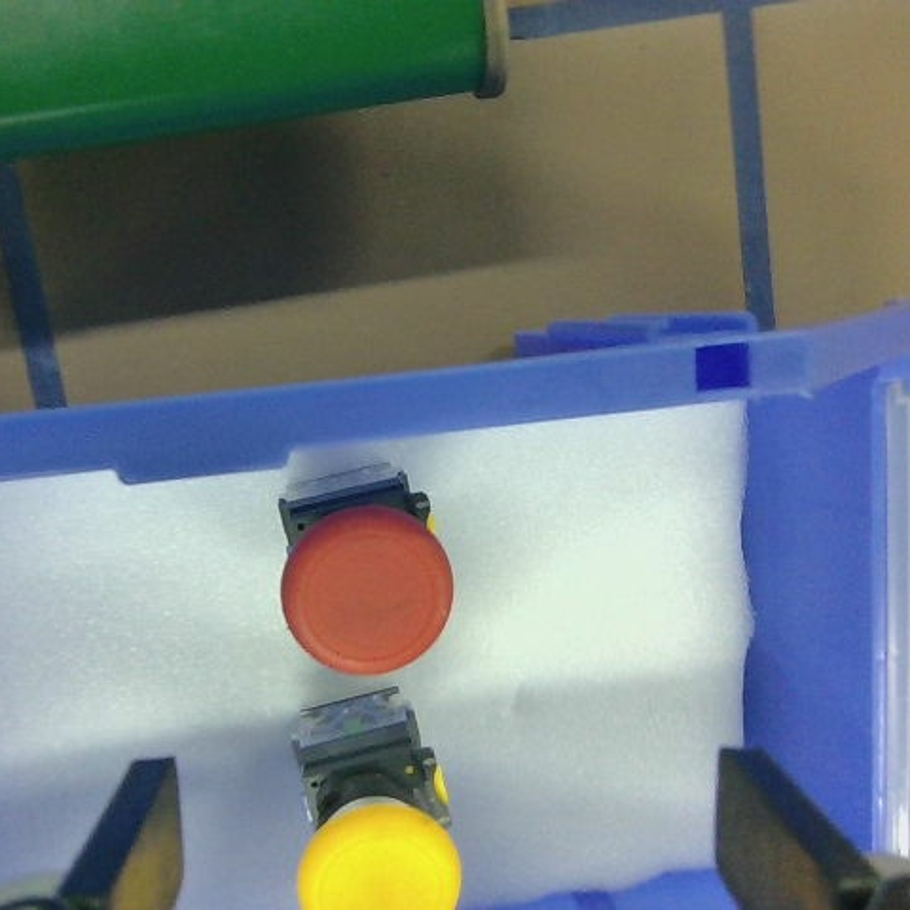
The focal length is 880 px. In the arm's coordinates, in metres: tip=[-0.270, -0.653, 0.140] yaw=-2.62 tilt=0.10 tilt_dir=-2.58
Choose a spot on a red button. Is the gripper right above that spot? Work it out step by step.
Red button: pixel (366, 582)
Going straight down, the gripper lands at: (370, 581)
Offset right in the image ~ -0.010 m
Offset up in the image ~ 0.027 m
Image right, in the arm's axes = (cos(yaw), sin(yaw)) = (cos(-2.62), sin(-2.62)) = (-0.867, -0.498)
Image up, in the arm's axes = (-sin(yaw), cos(yaw)) = (0.498, -0.867)
Move = offset right * image right + offset up * image up = -0.010 * (-0.867, -0.498) + 0.027 * (0.498, -0.867) = (0.022, -0.018) m
New position = tip + move = (-0.270, -0.653) + (0.022, -0.018) = (-0.248, -0.671) m
Distance to move = sqrt(0.022**2 + (-0.018)**2) = 0.028 m
Lined up (within 0.02 m)? 0.028 >= 0.02, so no
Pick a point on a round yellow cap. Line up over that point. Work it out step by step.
Round yellow cap: pixel (383, 854)
Going straight down, the gripper lands at: (370, 581)
Offset right in the image ~ -0.007 m
Offset up in the image ~ -0.036 m
Image right, in the arm's axes = (cos(yaw), sin(yaw)) = (cos(-2.62), sin(-2.62)) = (-0.867, -0.498)
Image up, in the arm's axes = (-sin(yaw), cos(yaw)) = (0.498, -0.867)
Move = offset right * image right + offset up * image up = -0.007 * (-0.867, -0.498) + (-0.036) * (0.498, -0.867) = (-0.012, 0.035) m
New position = tip + move = (-0.270, -0.653) + (-0.012, 0.035) = (-0.282, -0.618) m
Distance to move = sqrt((-0.012)**2 + 0.035**2) = 0.037 m
Lined up already (within 0.02 m)? 0.037 >= 0.02, so no
